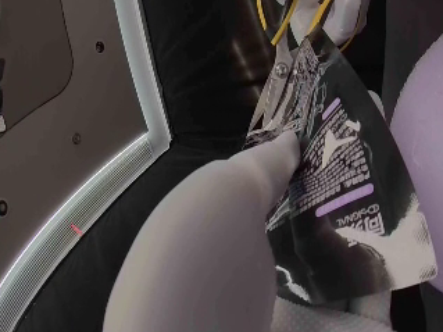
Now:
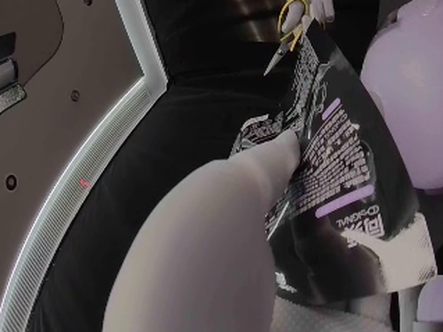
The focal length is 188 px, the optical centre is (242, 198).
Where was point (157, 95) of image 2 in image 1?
[159, 152]
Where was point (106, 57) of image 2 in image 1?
[111, 106]
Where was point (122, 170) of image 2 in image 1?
[115, 223]
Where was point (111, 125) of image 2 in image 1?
[110, 175]
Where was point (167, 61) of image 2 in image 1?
[172, 120]
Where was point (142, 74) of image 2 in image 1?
[146, 129]
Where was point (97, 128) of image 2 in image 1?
[96, 175]
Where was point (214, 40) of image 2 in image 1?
[218, 104]
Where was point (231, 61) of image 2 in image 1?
[234, 126]
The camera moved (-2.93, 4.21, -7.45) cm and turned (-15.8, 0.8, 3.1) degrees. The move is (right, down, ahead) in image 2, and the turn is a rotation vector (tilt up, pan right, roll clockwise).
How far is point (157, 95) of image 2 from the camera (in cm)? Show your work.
In image 1: (159, 152)
Lens distortion: too large to triangulate
Estimated depth ≈ 152.3 cm
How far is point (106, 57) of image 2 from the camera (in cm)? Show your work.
In image 1: (111, 106)
Lens distortion: too large to triangulate
Estimated depth ≈ 102.1 cm
